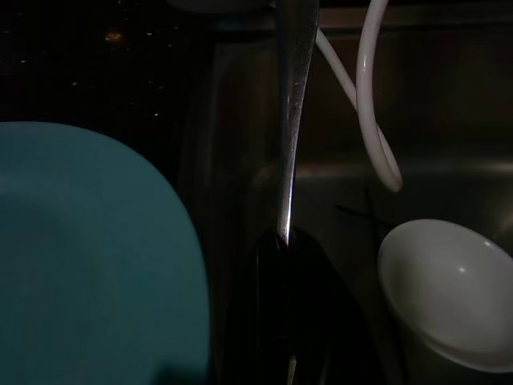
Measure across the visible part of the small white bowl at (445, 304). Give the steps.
Physical span ~ 13.8 cm
Endpoints: (445, 221), (445, 357)
Span in pixels = 357 - 221 = 136 px
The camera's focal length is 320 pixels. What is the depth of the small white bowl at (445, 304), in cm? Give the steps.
Depth = focal length * physical span / span in pixels = 320 * 13.8 / 136 = 32.5 cm
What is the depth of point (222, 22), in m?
0.283
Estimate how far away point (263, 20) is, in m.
0.290
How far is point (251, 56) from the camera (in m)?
0.297
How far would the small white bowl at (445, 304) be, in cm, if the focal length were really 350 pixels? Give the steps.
Depth = focal length * physical span / span in pixels = 350 * 13.8 / 136 = 35.5 cm
